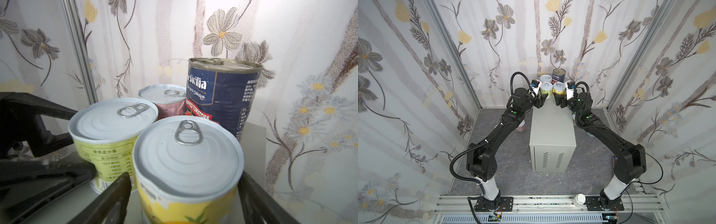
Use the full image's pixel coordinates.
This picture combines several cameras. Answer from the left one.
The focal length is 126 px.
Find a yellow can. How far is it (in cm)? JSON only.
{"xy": [187, 155], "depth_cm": 8.3}
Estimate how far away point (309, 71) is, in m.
0.26
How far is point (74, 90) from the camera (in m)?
0.59
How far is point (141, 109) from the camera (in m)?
0.13
